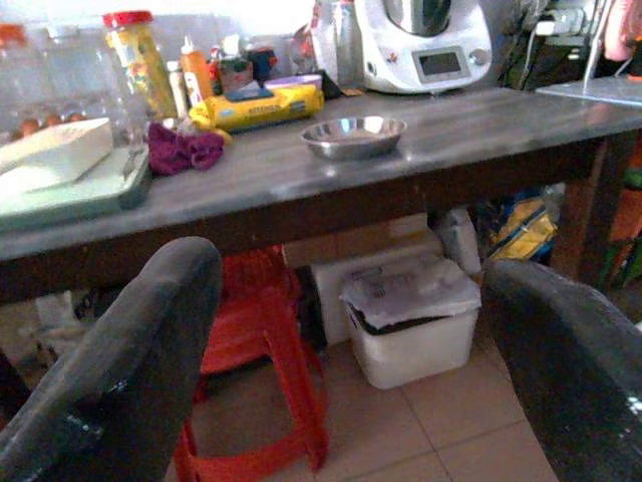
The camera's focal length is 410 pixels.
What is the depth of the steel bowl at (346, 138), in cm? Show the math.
True size ≈ 13.0 cm
Edges: (306, 143), (401, 132)
Apparent size = √((401 − 306)² + (143 − 132)²) = 96 px
Distance from the camera = focal length × true size ÷ apparent size = 410 × 13.0 ÷ 96 = 55.5 cm
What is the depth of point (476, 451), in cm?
90.7
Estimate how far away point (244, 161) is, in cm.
62.2
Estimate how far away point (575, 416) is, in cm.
6.7
